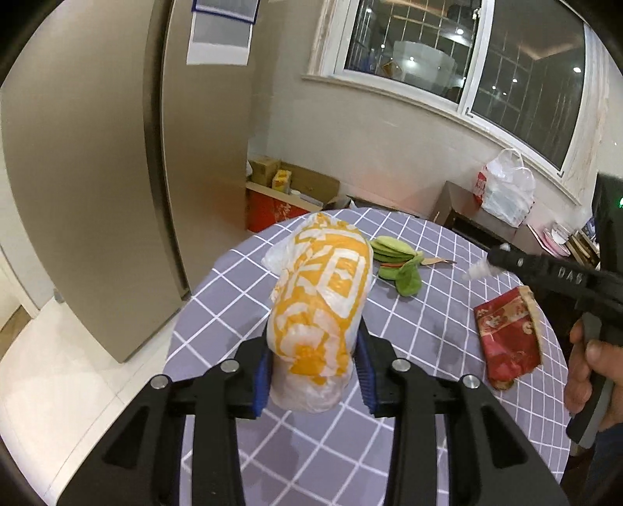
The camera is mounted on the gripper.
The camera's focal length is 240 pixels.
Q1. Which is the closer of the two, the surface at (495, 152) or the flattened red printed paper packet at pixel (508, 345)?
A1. the flattened red printed paper packet at pixel (508, 345)

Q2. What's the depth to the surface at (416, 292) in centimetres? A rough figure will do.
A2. 27 centimeters

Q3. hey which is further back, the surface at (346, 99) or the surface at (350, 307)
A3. the surface at (346, 99)

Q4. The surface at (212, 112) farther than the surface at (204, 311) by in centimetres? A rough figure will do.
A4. 45 centimeters

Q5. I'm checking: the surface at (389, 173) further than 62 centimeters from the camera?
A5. yes

